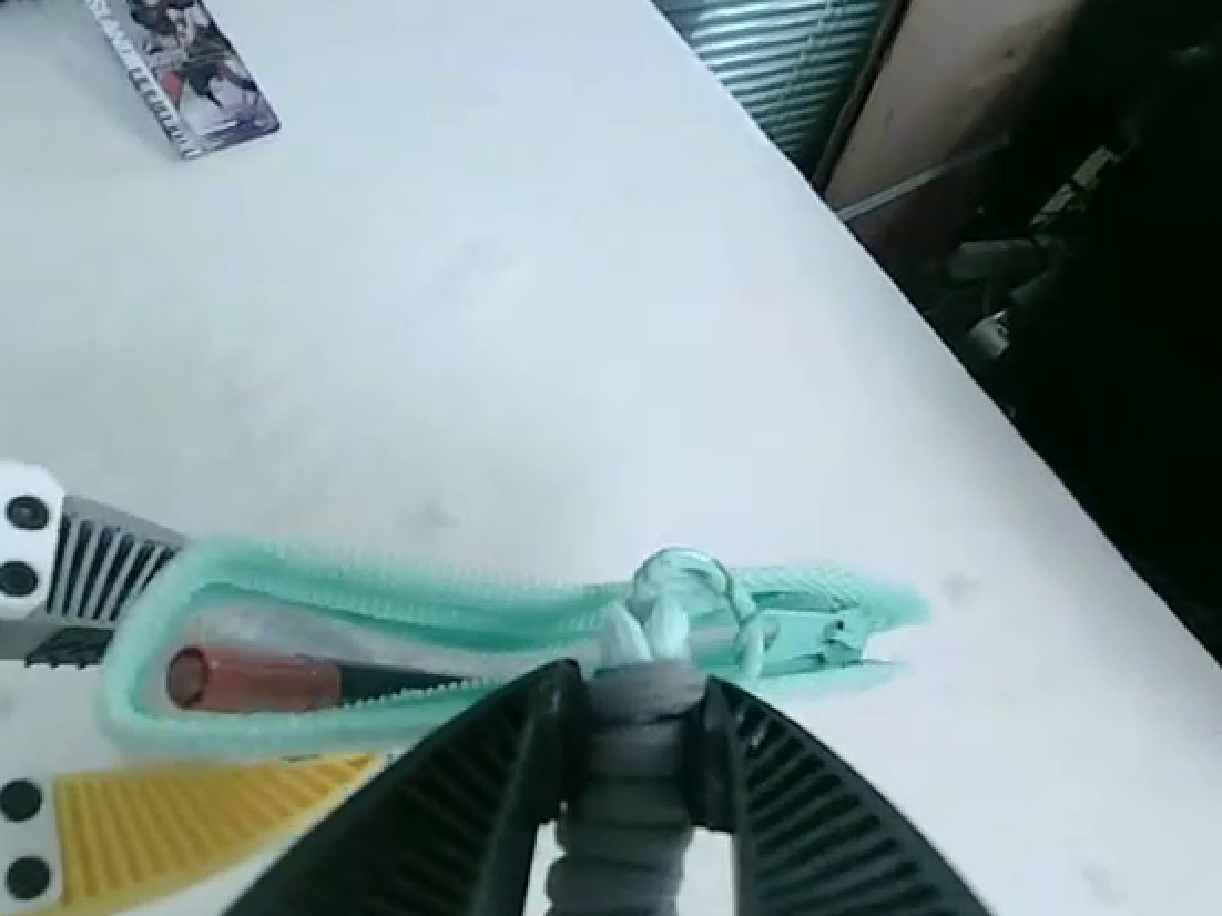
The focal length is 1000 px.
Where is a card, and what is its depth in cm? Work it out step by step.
Pixel: (191, 78)
Endpoints: (138, 92), (224, 38)
Apparent size = √((224 - 138)² + (92 - 38)²) = 102 px
True size ≈ 4.3 cm
Depth = focal length × true size / apparent size = 1000 × 4.3 / 102 = 42.2 cm
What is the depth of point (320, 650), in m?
0.169
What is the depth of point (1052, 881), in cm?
39.9
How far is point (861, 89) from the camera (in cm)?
116.6
